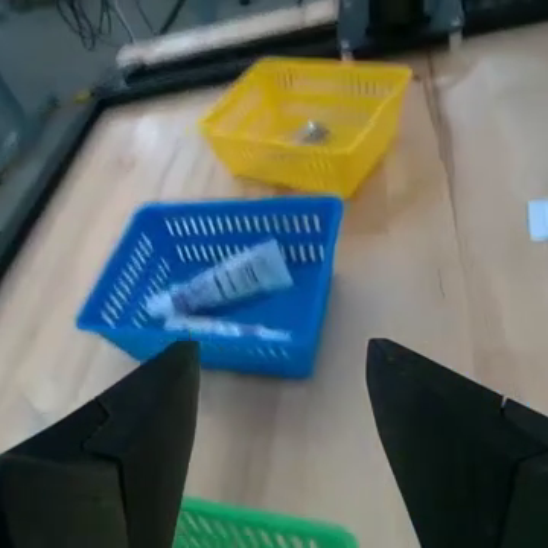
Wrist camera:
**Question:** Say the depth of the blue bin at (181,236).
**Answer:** 37.1 centimetres.

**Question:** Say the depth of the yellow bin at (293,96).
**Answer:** 46.2 centimetres.

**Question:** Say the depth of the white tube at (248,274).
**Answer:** 33.7 centimetres.

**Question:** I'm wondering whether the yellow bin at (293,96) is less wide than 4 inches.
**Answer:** No.

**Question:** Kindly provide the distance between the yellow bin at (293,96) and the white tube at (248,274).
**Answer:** 21.4 centimetres.

